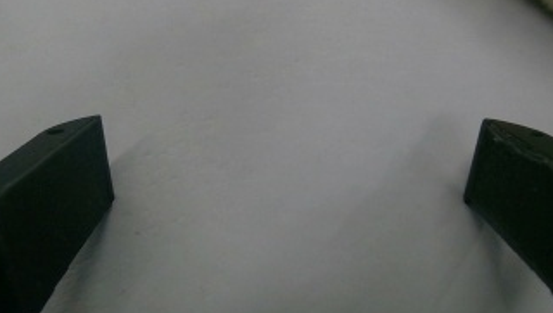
does the surface at (x=37, y=68) exceed 30 cm in distance from the camera
Return a boolean. Answer: False
Let me know the depth of the surface at (x=52, y=95). No need to be exact. Answer: Approx. 11 cm
What's the depth of the surface at (x=123, y=12) in this frame? No need to be exact. Answer: Approx. 12 cm
Tell me the distance from the viewpoint to the surface at (x=489, y=206). No need to be exact. Answer: Approx. 8 cm
what depth is the surface at (x=104, y=173) at
No need to be exact. Answer: Approx. 8 cm
What is the distance between the camera and the surface at (x=477, y=19)? No need to be exact. Answer: Approx. 13 cm
Depth estimate for the surface at (x=222, y=33), please. No need to be exact. Answer: Approx. 12 cm
